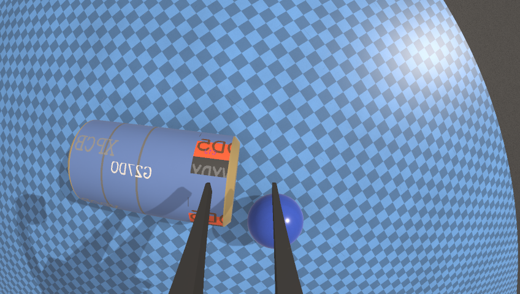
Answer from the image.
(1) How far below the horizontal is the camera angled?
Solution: 83°
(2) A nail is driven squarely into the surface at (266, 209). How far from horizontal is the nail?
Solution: 38°
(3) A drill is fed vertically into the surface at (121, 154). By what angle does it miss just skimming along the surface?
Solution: 62°
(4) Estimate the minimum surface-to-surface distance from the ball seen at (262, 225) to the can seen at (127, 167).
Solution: 1.3 cm
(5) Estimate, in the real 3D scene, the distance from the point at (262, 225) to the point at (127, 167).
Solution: 10.1 cm
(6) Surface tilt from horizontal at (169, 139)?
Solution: 56°
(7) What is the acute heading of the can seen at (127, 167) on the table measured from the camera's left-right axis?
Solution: 7°
